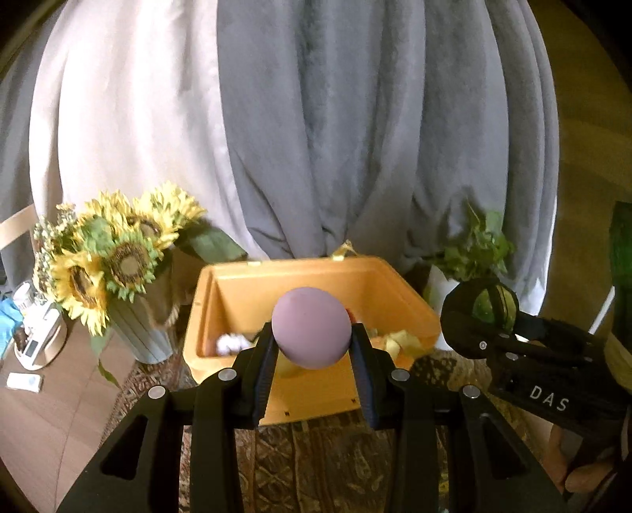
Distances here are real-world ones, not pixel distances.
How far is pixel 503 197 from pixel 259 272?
1.540 feet

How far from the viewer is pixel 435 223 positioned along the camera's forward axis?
463 millimetres

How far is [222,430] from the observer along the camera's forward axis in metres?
0.051

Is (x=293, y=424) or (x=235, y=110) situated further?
(x=235, y=110)

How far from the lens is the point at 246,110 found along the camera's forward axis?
0.318 m

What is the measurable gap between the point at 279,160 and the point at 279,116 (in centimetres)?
7.0

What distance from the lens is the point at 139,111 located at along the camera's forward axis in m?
0.265

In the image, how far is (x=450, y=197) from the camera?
0.404m

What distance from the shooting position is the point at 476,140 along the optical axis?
1.041 ft

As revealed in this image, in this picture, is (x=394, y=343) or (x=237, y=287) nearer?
(x=394, y=343)

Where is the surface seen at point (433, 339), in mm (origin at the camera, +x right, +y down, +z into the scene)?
(144, 86, 257)

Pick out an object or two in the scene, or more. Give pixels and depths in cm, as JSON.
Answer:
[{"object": "mauve ball", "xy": [311, 327], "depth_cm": 10.2}]

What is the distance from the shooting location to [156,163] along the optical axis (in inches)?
12.73

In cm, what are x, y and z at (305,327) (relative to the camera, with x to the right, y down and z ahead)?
(-0.3, 2.5, 10.2)

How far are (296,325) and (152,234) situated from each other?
0.867 feet

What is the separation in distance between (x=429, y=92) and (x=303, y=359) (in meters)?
0.509

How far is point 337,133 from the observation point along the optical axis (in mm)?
342

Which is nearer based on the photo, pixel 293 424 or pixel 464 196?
pixel 293 424
